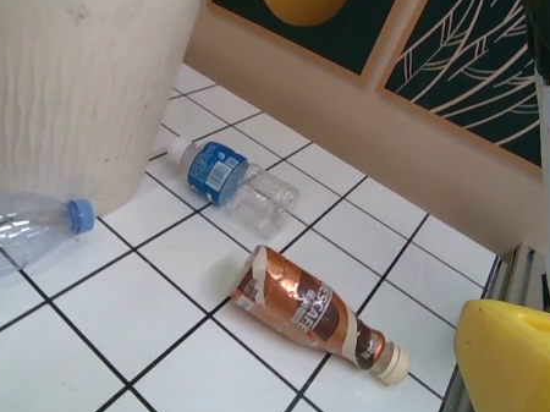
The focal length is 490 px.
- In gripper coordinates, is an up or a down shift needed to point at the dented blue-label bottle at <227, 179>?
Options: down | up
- down
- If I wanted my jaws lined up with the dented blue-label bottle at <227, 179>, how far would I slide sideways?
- 1.3 cm to the right
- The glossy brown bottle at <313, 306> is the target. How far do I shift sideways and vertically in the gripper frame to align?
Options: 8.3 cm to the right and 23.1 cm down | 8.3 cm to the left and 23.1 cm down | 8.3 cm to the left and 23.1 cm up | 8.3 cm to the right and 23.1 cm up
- 8.3 cm to the right and 23.1 cm down
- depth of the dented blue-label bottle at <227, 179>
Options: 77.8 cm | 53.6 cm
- 53.6 cm
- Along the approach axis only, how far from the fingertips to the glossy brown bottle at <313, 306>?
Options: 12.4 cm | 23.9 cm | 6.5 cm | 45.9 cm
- 23.9 cm
